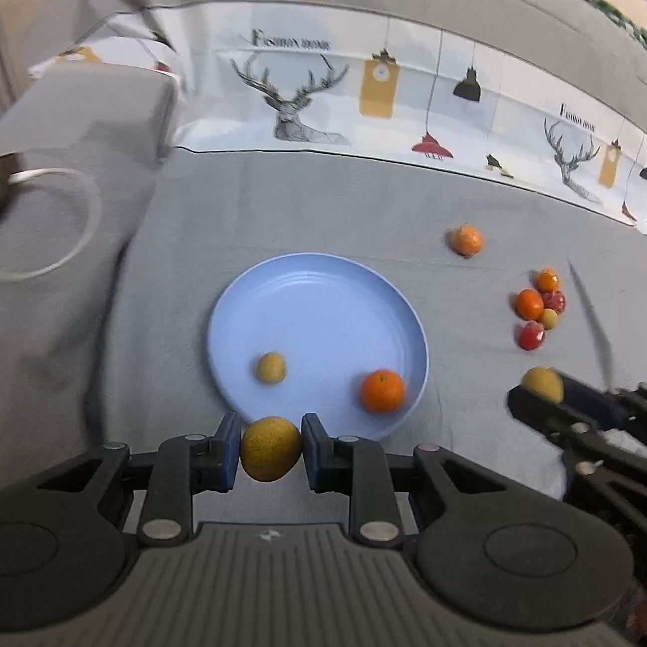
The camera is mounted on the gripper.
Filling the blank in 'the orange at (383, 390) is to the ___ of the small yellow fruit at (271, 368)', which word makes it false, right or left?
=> left
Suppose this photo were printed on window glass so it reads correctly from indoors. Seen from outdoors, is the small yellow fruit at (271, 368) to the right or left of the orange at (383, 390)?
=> right
